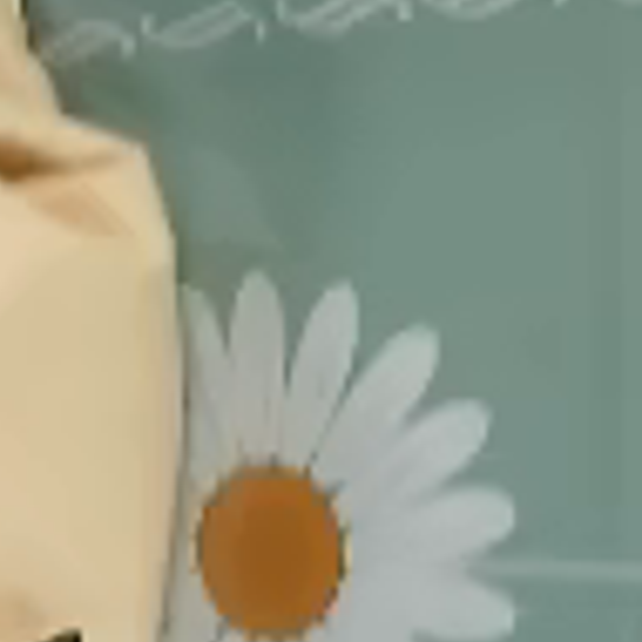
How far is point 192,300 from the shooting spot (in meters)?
0.374

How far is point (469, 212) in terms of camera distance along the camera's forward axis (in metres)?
0.342

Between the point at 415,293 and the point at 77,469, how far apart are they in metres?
0.091

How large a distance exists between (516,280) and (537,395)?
0.026 m

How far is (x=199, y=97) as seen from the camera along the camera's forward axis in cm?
37.2

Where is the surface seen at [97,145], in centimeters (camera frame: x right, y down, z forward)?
(-5.3, -4.2, 37.0)

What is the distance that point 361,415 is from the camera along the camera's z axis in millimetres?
355

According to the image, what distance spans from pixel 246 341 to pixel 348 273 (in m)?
0.031

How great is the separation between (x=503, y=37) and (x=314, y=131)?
0.050 m

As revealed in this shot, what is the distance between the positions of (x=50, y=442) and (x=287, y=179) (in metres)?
0.083

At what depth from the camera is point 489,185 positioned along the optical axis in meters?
0.340

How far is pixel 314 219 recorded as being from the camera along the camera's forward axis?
35.9 cm

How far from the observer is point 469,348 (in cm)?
34.3

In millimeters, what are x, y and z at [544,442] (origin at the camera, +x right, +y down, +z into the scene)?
(49, 27, 336)

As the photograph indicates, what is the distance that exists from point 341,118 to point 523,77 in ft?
0.145

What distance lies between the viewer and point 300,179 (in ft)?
1.183

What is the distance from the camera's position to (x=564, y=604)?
0.334 m

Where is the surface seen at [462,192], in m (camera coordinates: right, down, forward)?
(0.031, -0.028, 0.343)
